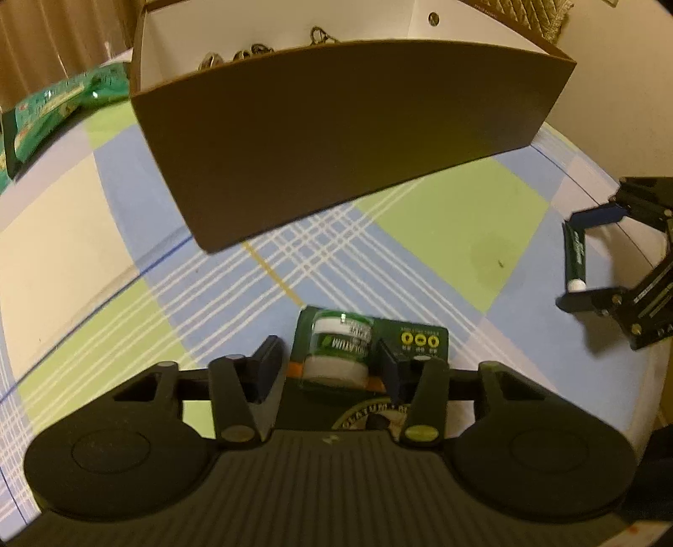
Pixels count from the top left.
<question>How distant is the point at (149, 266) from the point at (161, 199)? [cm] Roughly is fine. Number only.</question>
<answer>5</answer>
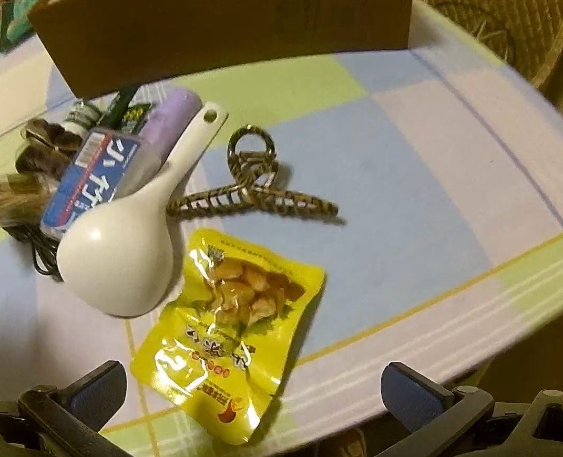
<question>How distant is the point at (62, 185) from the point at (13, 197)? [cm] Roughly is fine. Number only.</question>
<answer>4</answer>
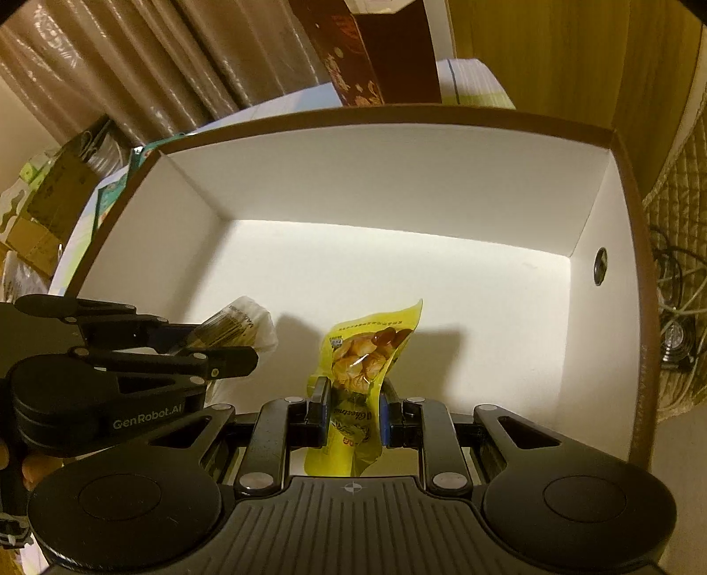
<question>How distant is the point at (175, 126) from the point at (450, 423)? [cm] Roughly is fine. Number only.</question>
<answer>147</answer>
